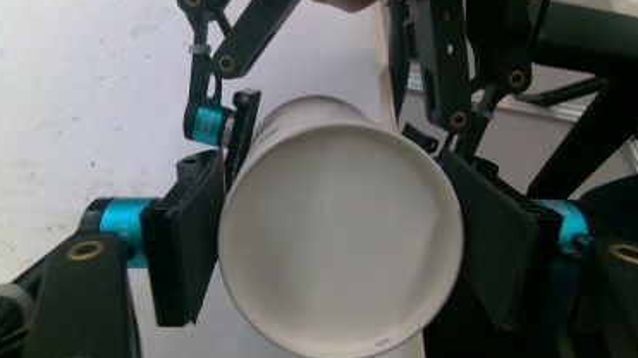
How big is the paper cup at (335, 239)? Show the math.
True size: about 5.5 cm
Edge pixels: (275, 342), (398, 135)
Size in pixels = sqrt((398 - 275)^2 + (342 - 135)^2) = 241 px
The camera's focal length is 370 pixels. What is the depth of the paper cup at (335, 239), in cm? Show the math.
Depth = focal length * true size / size in pixels = 370 * 5.5 / 241 = 8.4 cm
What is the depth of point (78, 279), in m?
0.060
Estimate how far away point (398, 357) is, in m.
0.198
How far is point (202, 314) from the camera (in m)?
0.199
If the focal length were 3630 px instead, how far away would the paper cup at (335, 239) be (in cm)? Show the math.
Depth = focal length * true size / size in pixels = 3630 * 5.5 / 241 = 82.8 cm
